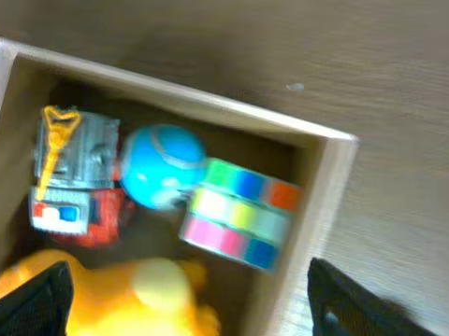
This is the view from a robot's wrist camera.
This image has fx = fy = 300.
### In image space from the wrist cam, does the gripper go up or down toward the orange toy at (133, 301)?
1) up
2) down
2

### If the end effector travels 30 millimetres straight along where it's pointed, does it stop short of the orange toy at (133, 301)?
1) Yes
2) No
1

### Before grasping the orange toy at (133, 301), does the gripper need to go left?
1) Yes
2) No
1

